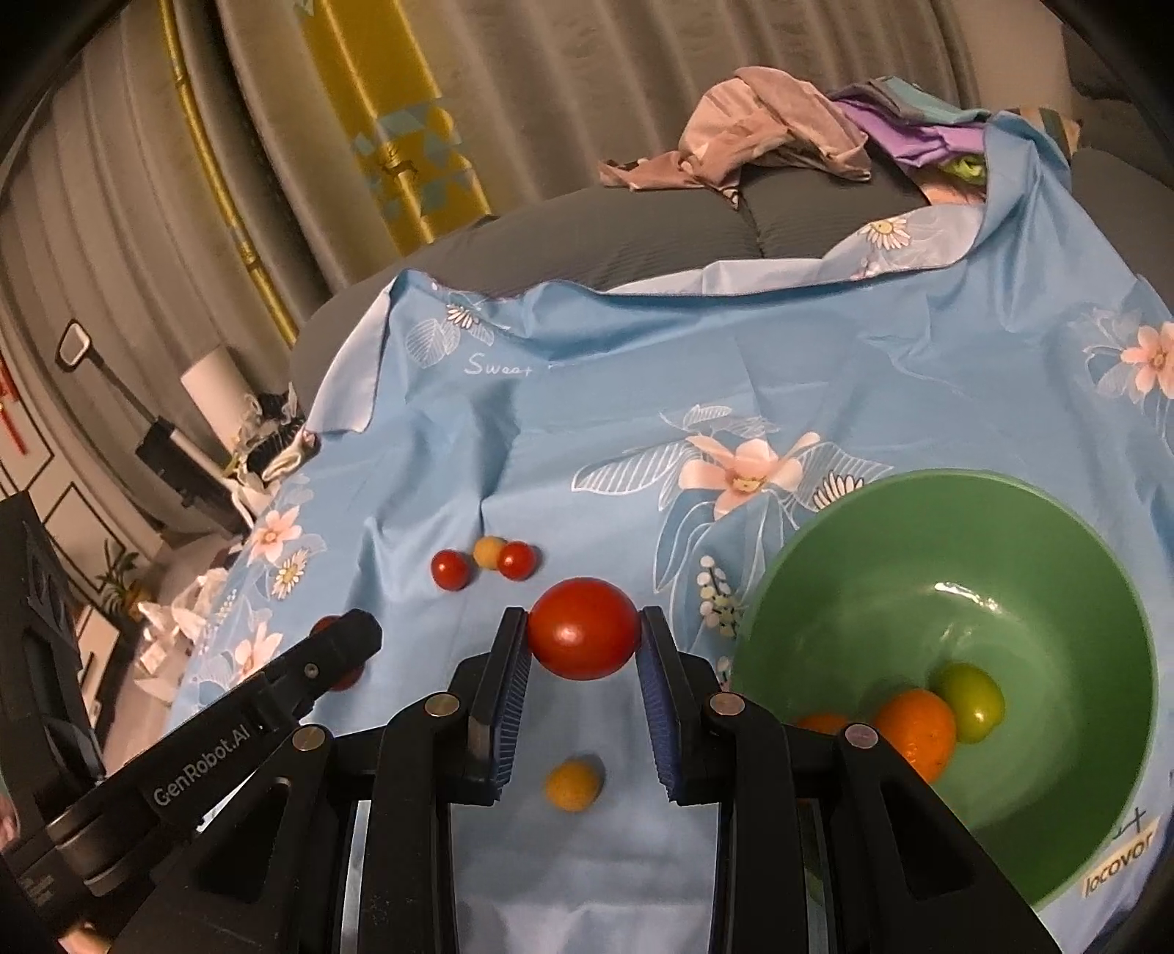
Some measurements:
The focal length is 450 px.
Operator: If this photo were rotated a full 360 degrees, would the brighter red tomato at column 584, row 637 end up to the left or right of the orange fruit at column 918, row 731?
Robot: left
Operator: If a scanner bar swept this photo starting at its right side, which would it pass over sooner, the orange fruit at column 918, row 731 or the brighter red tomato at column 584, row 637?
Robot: the orange fruit
